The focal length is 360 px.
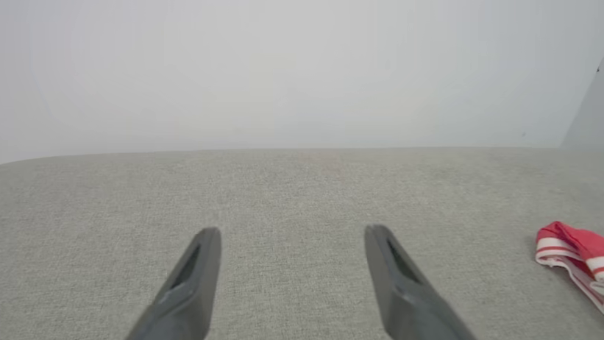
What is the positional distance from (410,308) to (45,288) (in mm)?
280

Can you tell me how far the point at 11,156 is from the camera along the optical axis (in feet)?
1.902

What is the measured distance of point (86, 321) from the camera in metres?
0.231

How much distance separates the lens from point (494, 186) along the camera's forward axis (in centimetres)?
40.1

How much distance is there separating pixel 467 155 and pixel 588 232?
7.87 inches

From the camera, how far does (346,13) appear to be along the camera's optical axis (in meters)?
0.567

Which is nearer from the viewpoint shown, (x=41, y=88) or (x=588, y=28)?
(x=41, y=88)

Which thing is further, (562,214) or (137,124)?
(137,124)

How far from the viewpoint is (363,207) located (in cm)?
35.1

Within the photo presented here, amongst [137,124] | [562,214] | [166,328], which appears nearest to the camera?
[166,328]

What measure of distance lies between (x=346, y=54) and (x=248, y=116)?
0.192 meters

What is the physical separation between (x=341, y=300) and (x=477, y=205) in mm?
191

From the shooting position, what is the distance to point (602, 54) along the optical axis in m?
0.698

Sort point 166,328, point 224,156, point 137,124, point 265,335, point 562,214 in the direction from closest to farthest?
point 166,328, point 265,335, point 562,214, point 224,156, point 137,124

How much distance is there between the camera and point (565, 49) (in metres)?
0.676

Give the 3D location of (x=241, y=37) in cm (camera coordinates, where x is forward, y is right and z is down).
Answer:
(55.7, -9.3, -20.1)

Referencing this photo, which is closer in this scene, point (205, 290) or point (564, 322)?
point (205, 290)

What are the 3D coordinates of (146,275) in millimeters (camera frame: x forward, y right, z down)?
(266, -117, 78)

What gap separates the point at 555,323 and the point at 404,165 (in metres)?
0.227

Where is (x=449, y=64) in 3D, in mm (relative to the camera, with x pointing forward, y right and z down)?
(646, 254, -184)

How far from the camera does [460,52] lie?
0.638 m

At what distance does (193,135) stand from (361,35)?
32.1 centimetres

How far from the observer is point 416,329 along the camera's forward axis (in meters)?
0.073
